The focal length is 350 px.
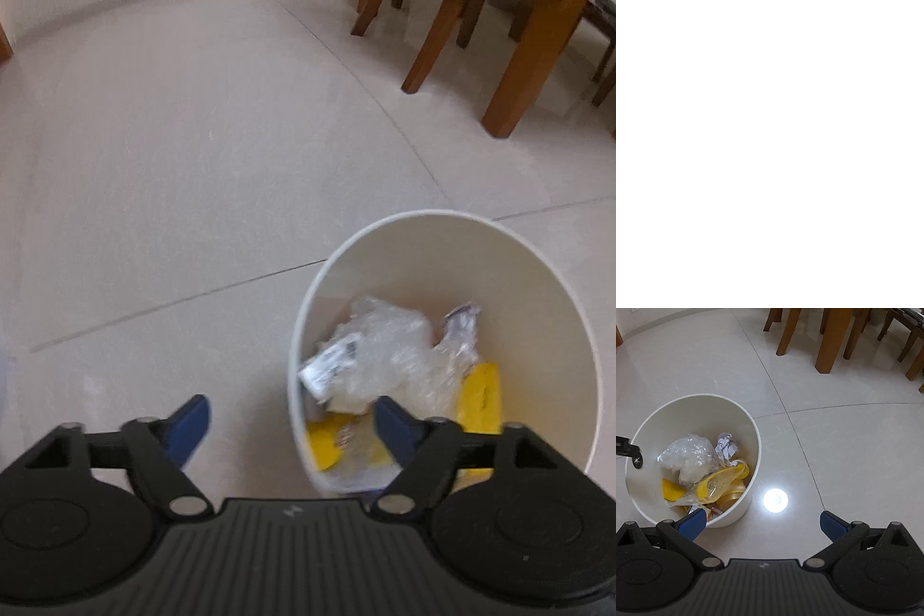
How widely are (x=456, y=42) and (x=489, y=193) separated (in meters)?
0.739

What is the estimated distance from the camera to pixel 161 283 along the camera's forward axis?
47.2 cm

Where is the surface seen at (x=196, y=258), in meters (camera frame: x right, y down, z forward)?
(-0.160, -0.073, 0.490)

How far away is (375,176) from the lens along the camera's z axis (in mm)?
566

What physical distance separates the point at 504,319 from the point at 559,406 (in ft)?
0.307

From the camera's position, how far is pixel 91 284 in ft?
1.530

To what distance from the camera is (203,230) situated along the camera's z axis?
507 millimetres

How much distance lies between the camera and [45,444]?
0.235 ft

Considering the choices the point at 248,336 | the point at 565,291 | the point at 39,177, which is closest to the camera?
the point at 565,291

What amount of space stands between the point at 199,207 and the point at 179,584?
0.544 meters

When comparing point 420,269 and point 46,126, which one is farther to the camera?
point 46,126

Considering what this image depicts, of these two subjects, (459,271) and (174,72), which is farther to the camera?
(174,72)

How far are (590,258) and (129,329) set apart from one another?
0.886 metres

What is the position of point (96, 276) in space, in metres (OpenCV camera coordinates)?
(-0.322, -0.050, 0.471)

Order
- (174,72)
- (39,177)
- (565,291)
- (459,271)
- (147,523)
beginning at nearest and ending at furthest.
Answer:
(147,523) < (565,291) < (459,271) < (39,177) < (174,72)

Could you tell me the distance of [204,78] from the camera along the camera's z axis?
663 mm

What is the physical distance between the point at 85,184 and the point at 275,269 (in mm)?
413

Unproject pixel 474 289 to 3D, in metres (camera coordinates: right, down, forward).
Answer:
(0.145, -0.017, 0.285)

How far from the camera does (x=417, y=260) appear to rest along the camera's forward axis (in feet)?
0.918

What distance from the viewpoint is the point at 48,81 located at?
2.218ft

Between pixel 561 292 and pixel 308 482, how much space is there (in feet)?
1.120

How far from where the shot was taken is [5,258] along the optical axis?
18.60 inches

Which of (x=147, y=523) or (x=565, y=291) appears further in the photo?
(x=565, y=291)
